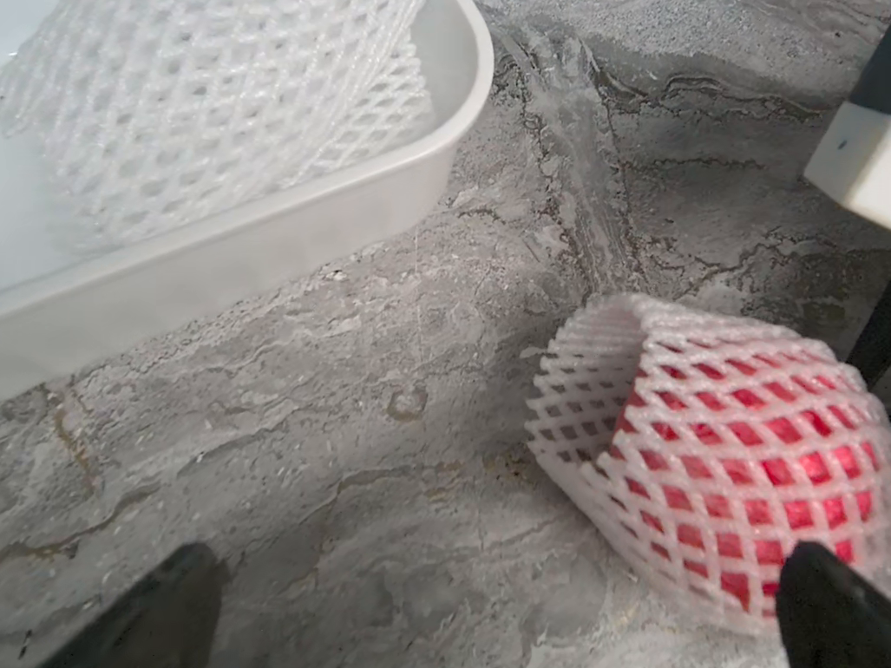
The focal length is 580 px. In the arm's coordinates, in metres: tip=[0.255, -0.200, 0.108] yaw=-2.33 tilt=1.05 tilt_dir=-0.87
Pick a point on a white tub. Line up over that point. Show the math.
White tub: pixel (262, 267)
Where the gripper would land: (449, 612)
Gap right in the picture ≈ -0.067 m
Gap up in the picture ≈ 0.088 m
Picture right, in the arm's axes = (cos(yaw), sin(yaw)) = (cos(-2.33), sin(-2.33)) = (-0.688, -0.725)
Picture up, in the arm's axes = (-sin(yaw), cos(yaw)) = (0.725, -0.688)
Move = gap right × picture right + gap up × picture up = -0.067 × (-0.688, -0.725) + 0.088 × (0.725, -0.688) = (0.110, -0.012) m
Goal = tip + move = (0.255, -0.200) + (0.110, -0.012) = (0.365, -0.212) m
Length of the move = √(0.110² + (-0.012)²) = 0.111 m
Lined up before moving (within 0.02 m)? 0.111 ≥ 0.02, so no
